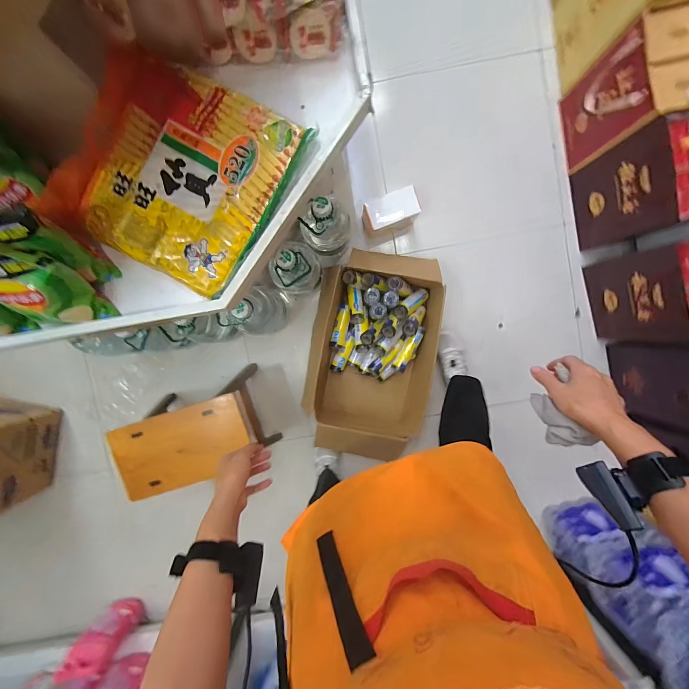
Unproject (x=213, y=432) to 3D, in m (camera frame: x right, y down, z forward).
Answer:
(-0.367, 0.248, 0.881)

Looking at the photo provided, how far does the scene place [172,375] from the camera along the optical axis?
115.7cm

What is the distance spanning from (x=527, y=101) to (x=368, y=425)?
132.1cm

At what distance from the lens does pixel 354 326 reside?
3.529ft

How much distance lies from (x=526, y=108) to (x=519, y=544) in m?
1.412

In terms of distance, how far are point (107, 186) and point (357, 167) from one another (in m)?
0.779

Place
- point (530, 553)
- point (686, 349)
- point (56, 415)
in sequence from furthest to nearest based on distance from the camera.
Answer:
point (56, 415), point (686, 349), point (530, 553)

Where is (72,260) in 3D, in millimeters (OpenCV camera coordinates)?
(-488, -150, 564)

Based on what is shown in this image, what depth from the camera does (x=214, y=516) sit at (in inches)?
16.46

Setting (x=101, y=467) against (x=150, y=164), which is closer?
(x=150, y=164)

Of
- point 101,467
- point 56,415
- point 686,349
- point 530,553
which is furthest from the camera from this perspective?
point 101,467

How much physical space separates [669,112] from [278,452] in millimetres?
1611

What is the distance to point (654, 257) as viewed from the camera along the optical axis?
2.844 feet

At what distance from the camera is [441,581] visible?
35.6 cm

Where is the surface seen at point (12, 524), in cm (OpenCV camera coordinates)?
(-121.3, 65.8, 115.0)

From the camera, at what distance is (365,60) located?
0.590m

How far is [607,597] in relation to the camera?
88.9 cm

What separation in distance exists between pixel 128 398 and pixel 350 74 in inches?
48.54

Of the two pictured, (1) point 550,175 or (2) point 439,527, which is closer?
(2) point 439,527

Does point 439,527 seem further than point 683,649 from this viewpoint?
No

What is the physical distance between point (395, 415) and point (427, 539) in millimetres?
739

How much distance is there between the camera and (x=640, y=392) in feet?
3.315

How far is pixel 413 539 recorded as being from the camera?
0.446 meters
